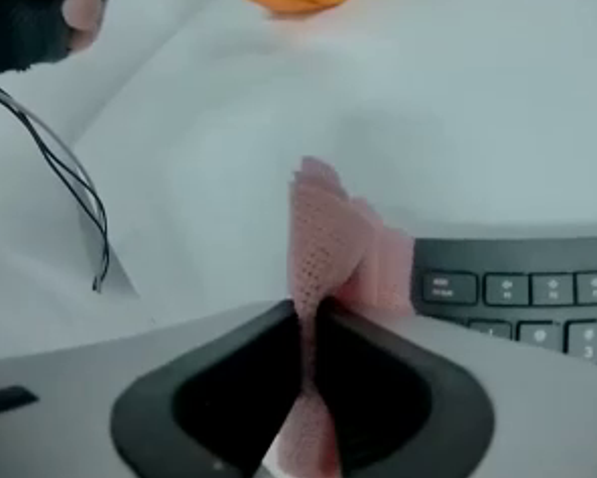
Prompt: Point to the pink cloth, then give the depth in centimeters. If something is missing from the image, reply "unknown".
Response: (331, 245), 10.6 cm

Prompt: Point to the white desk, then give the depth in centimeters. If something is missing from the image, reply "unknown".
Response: (503, 124), 15.5 cm

